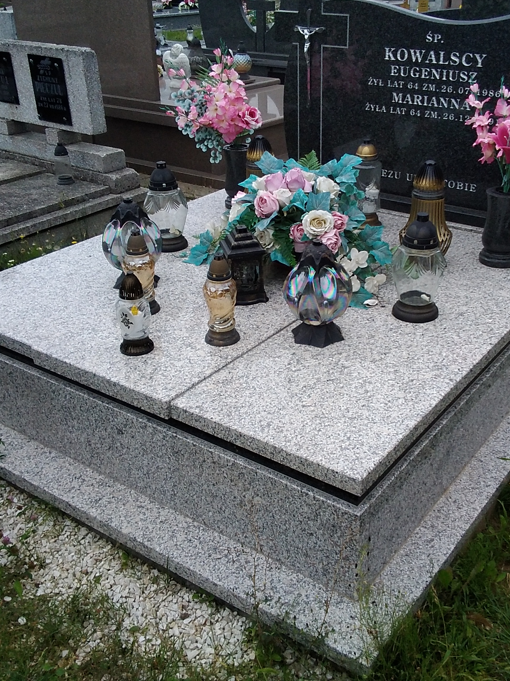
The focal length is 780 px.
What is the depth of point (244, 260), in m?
2.69
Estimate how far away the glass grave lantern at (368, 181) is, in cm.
311.4
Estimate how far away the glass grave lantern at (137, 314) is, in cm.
217.2
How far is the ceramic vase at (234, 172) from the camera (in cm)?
369.7
